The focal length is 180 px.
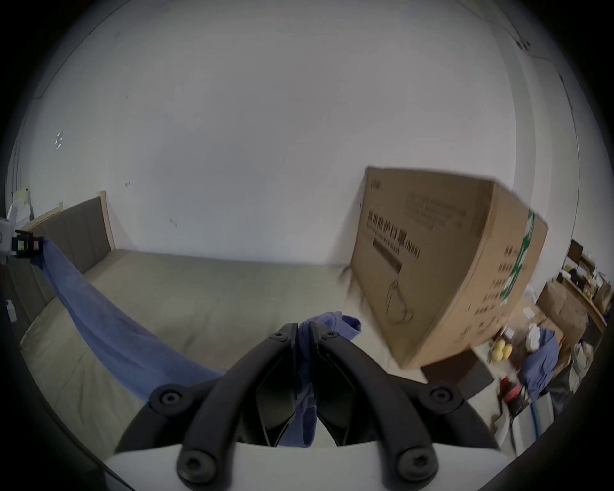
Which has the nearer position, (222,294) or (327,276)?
(222,294)

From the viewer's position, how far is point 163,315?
43.0 centimetres

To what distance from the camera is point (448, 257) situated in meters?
0.274

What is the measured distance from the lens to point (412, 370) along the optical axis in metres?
0.363

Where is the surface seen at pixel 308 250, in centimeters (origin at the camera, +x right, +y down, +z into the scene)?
(0.6, 2.3, 87.2)

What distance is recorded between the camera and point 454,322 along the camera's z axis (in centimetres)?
30.3

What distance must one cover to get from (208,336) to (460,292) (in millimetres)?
610

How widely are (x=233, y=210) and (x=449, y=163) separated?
1159mm

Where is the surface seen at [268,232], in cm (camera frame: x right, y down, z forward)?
(-17.5, -6.0, 81.5)

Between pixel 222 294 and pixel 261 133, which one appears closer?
pixel 222 294

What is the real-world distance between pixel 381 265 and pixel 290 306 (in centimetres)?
32.3

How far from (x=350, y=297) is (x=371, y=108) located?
815 mm

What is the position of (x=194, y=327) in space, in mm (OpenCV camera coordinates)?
(-325, 235, 428)

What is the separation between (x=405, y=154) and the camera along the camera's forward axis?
0.717 meters

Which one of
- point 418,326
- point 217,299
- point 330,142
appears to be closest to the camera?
point 418,326

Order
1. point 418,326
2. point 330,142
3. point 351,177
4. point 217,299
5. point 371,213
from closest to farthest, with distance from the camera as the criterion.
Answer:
point 418,326 < point 217,299 < point 371,213 < point 330,142 < point 351,177

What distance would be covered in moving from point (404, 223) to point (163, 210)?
100.6 cm

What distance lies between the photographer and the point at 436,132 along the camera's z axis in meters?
0.668

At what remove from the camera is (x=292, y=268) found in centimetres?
82.3

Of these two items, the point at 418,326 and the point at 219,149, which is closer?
the point at 418,326

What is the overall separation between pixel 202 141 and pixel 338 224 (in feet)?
2.388

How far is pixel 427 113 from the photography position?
0.626 m

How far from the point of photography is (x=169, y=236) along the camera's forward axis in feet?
2.498
